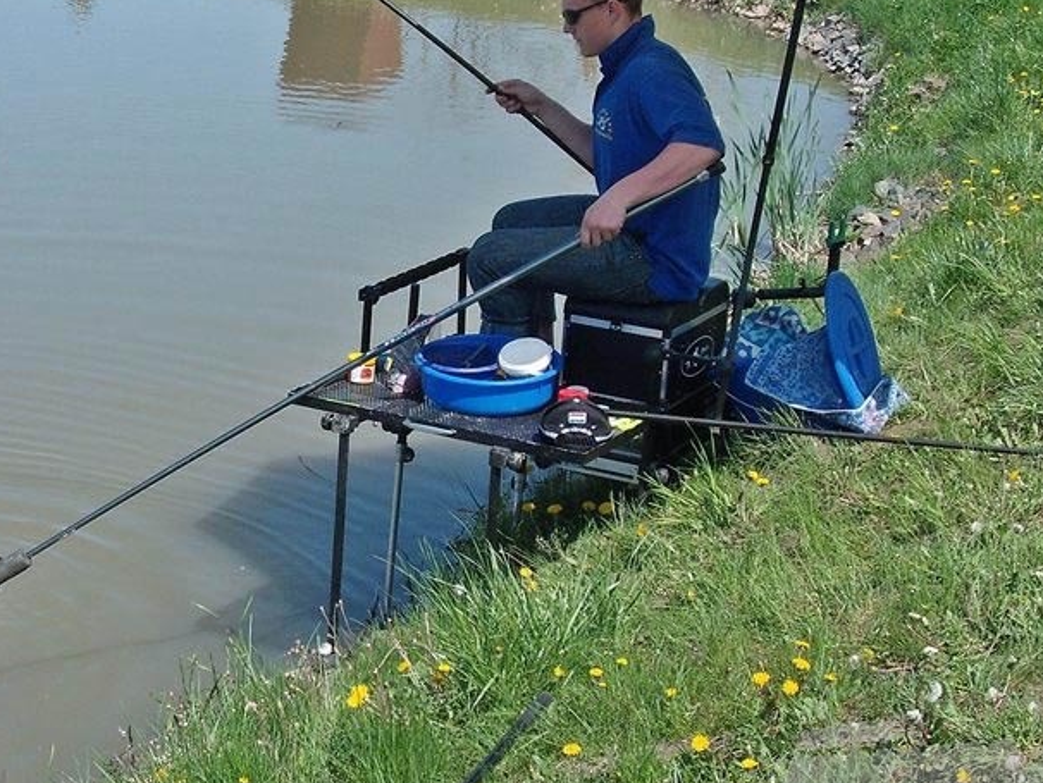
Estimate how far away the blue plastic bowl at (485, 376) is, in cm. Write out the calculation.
Endpoints: (415, 372), (560, 372)
Physical size: about 36.4 cm
Size in pixels = 560 - 415 = 145 px
Focal length: about 1850 px
Depth = focal length * physical size / size in pixels = 1850 * 36.4 / 145 = 464.4 cm
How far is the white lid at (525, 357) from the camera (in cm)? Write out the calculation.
Endpoints: (497, 356), (553, 356)
Physical size: about 14.0 cm
Size in pixels = 553 - 497 = 56 px
Depth = focal length * physical size / size in pixels = 1850 * 14.0 / 56 = 462.5 cm
